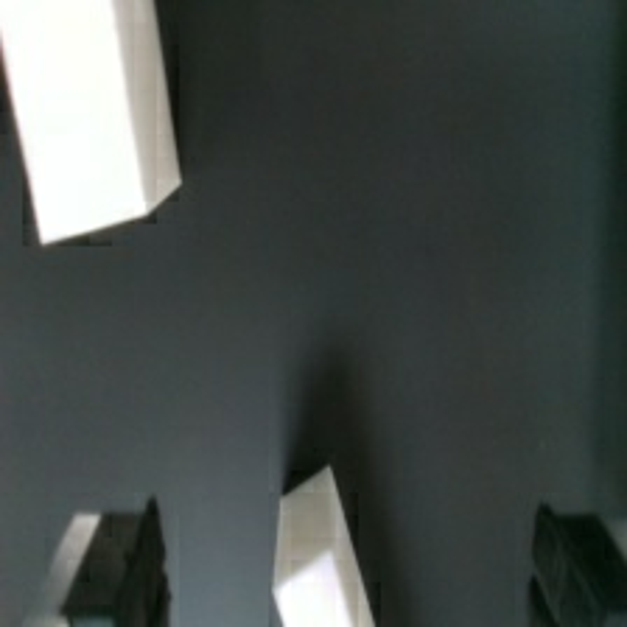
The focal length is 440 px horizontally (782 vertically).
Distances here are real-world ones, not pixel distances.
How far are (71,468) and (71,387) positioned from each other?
0.063 ft

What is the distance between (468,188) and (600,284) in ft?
0.167

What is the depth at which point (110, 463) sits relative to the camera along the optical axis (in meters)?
0.170

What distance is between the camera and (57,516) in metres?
0.174

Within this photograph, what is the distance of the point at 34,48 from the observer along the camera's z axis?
115 millimetres

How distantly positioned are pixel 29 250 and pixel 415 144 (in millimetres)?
136

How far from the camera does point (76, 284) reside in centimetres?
15.8

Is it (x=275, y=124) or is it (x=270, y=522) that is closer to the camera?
(x=275, y=124)

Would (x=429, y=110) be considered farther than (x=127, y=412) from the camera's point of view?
No

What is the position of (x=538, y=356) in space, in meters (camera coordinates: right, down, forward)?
(0.079, 0.010, 0.160)

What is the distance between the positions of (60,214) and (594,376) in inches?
6.99

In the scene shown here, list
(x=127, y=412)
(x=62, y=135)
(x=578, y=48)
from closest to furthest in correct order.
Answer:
1. (x=62, y=135)
2. (x=578, y=48)
3. (x=127, y=412)

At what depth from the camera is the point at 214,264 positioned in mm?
156

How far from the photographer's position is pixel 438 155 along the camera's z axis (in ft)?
0.487

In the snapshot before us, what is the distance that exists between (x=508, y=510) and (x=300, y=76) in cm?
12.0

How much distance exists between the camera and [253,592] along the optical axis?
0.179 metres

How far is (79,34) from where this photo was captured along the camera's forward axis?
114 mm

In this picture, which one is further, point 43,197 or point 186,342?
point 186,342

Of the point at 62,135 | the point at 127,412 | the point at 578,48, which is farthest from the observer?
the point at 127,412

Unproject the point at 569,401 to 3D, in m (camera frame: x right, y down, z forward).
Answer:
(0.092, 0.019, 0.163)

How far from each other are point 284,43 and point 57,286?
0.310 ft

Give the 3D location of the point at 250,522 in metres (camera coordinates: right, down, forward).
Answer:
(-0.026, 0.047, 0.174)

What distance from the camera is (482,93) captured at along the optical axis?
14.5 centimetres
